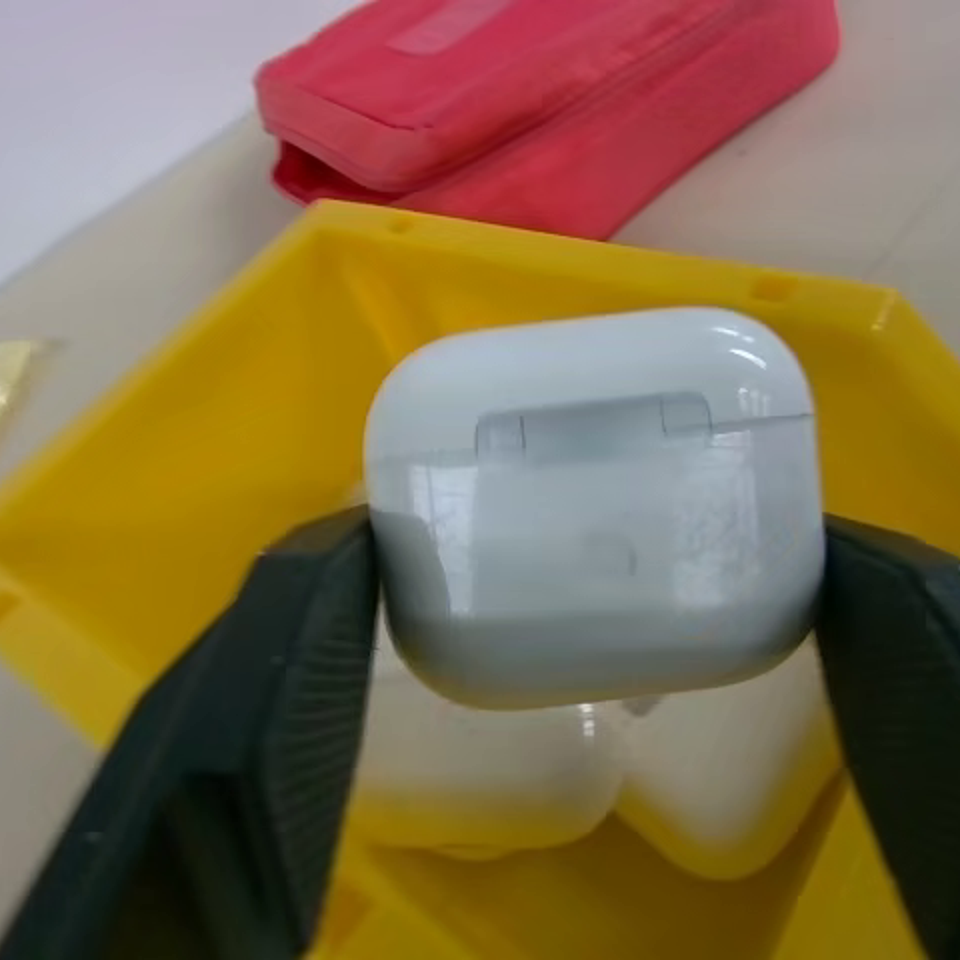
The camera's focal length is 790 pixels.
What's the minimum gripper opening that fits around the case at (591, 499) (millimetres)? -> I'd estimate 51 mm.
Estimate the distance from the camera to the case at (591, 499). Report lengths in millimetres. -> It's about 86 mm away.
